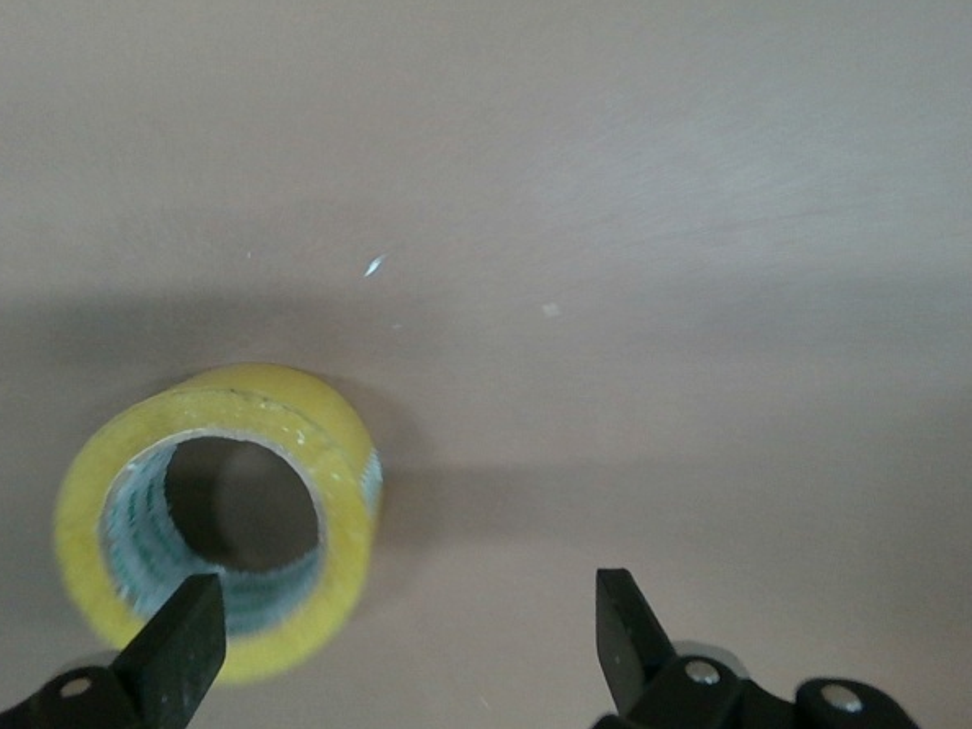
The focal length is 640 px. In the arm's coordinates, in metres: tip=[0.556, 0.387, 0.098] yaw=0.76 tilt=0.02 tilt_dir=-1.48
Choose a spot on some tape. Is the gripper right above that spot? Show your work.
Tape: pixel (123, 553)
Spot straight below the gripper: (426, 466)
Offset right in the image ≈ -0.108 m
Offset up in the image ≈ -0.019 m
Image right, in the arm's axes = (cos(yaw), sin(yaw)) = (cos(0.76), sin(0.76)) = (0.725, 0.689)
Image up, in the arm's axes = (-sin(yaw), cos(yaw)) = (-0.689, 0.725)
Move = offset right × image right + offset up × image up = -0.108 × (0.725, 0.689) + (-0.019) × (-0.689, 0.725) = (-0.065, -0.088) m
New position = tip + move = (0.556, 0.387) + (-0.065, -0.088) = (0.491, 0.299) m
Length of the move = √((-0.065)² + (-0.088)²) = 0.109 m
Lined up (within 0.02 m)? 0.109 ≥ 0.02, so no
